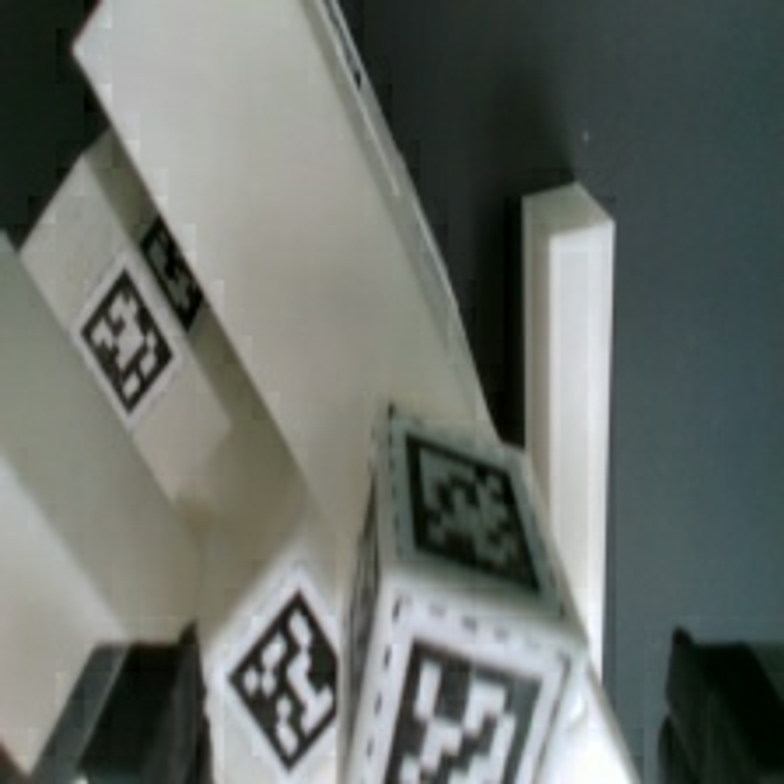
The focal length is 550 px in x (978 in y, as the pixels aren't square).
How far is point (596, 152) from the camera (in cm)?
19.8
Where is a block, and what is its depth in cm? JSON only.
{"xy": [568, 239], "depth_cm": 17.3}
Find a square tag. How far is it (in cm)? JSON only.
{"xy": [285, 680], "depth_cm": 11.7}
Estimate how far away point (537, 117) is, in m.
0.19
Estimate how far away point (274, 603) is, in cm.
11.3
